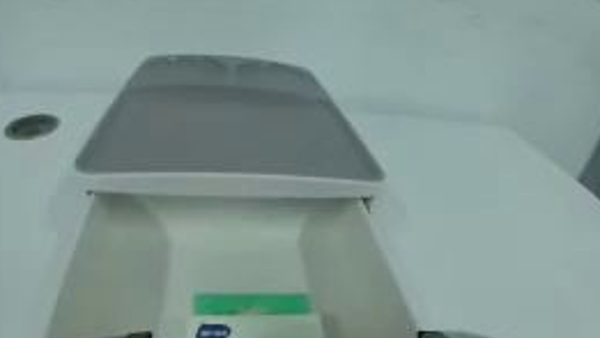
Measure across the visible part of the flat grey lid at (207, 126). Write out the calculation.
Physical span ~ 19.3 cm
Edges: (98, 125), (350, 128)
Apparent span = sqrt((350 - 98)**2 + (128 - 125)**2) = 252 px
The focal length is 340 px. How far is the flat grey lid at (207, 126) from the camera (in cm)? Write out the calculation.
Distance from the camera = focal length * physical span / apparent span = 340 * 19.3 / 252 = 26.0 cm
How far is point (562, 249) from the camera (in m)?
0.324
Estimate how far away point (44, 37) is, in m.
0.412
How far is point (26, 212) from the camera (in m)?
0.251
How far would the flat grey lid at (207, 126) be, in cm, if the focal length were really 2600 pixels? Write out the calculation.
Distance from the camera = focal length * physical span / apparent span = 2600 * 19.3 / 252 = 199.1 cm
